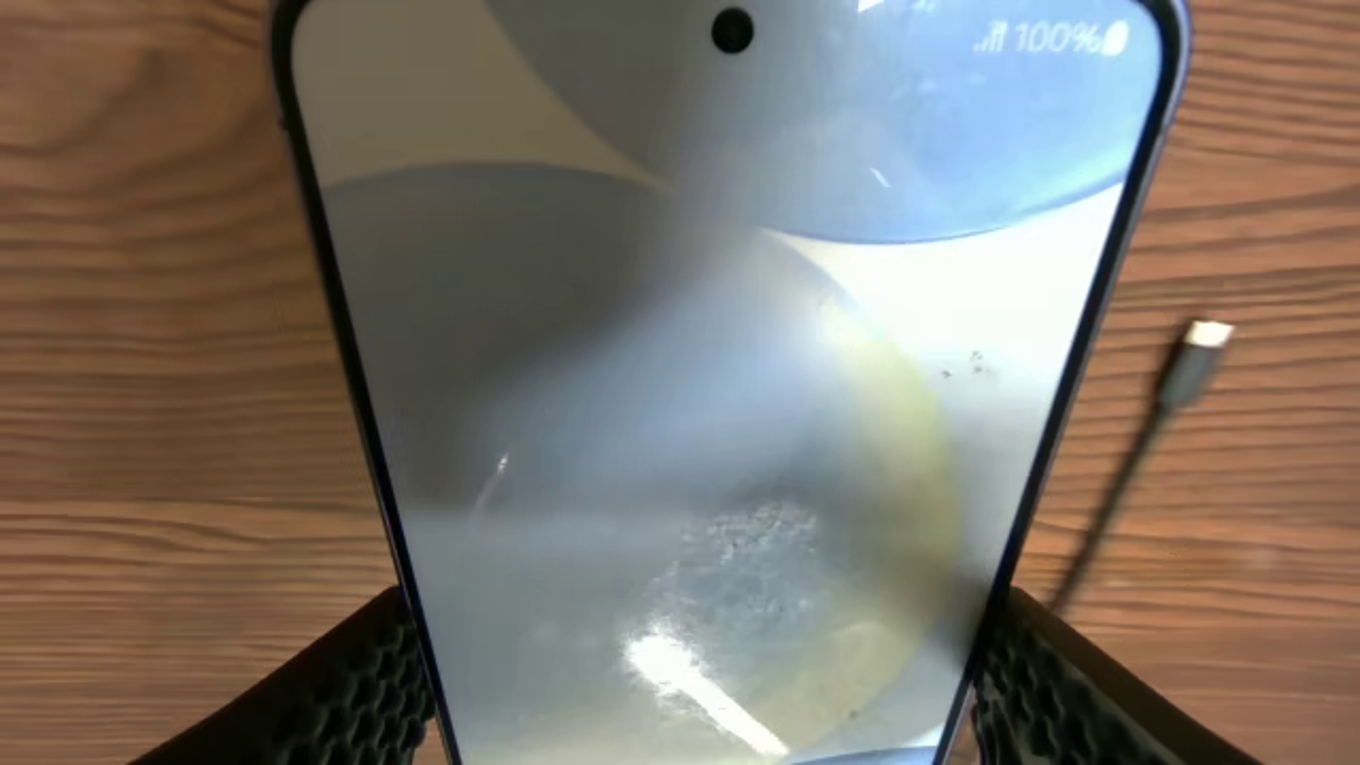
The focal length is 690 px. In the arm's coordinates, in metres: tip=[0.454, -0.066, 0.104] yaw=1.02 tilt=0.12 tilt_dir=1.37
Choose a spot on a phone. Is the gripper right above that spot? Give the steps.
Phone: pixel (719, 230)
Spot straight below the gripper: (675, 628)
Gap right in the picture ~ 0.003 m
Gap up in the picture ~ 0.057 m
Picture right, in the arm's axes = (cos(yaw), sin(yaw)) = (cos(1.02), sin(1.02)) = (0.523, 0.852)
Picture up, in the arm's axes = (-sin(yaw), cos(yaw)) = (-0.852, 0.523)
Move = gap right * picture right + gap up * picture up = 0.003 * (0.523, 0.852) + 0.057 * (-0.852, 0.523) = (-0.047, 0.032) m
Target = tip + move = (0.454, -0.066) + (-0.047, 0.032) = (0.407, -0.034) m
Length of the move = sqrt((-0.047)**2 + 0.032**2) = 0.057 m
Lined up (within 0.02 m)? 0.057 >= 0.02, so no
